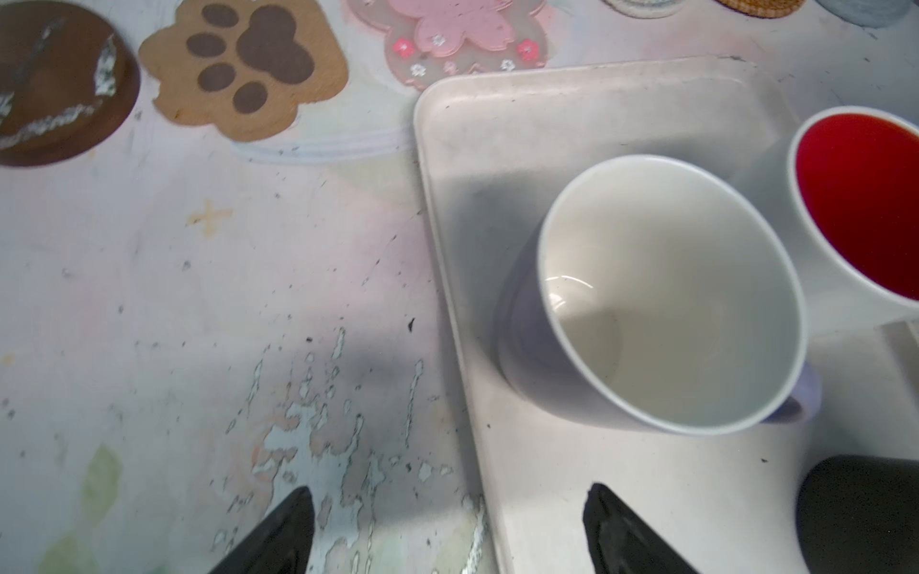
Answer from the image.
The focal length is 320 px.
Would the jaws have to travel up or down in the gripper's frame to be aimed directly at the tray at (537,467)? Move the gripper down.
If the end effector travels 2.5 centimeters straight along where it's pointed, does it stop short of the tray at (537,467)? Yes
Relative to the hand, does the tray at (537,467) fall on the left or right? The answer is right.
